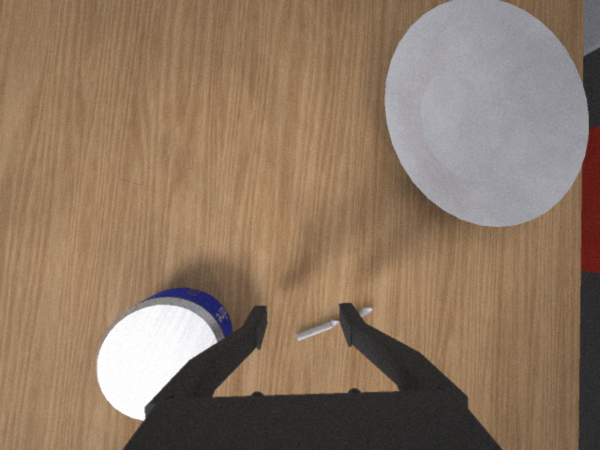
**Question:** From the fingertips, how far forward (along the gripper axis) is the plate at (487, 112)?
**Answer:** ~7.1 cm

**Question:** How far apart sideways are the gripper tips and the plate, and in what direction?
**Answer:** right 19.2 cm

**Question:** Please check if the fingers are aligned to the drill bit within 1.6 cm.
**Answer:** nope

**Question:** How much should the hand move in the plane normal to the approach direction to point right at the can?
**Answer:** left 10.0 cm; down 1.2 cm

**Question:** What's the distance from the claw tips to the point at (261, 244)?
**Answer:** ~6.8 cm

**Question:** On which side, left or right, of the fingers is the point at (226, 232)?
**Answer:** left

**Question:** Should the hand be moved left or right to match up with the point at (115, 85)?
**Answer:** left

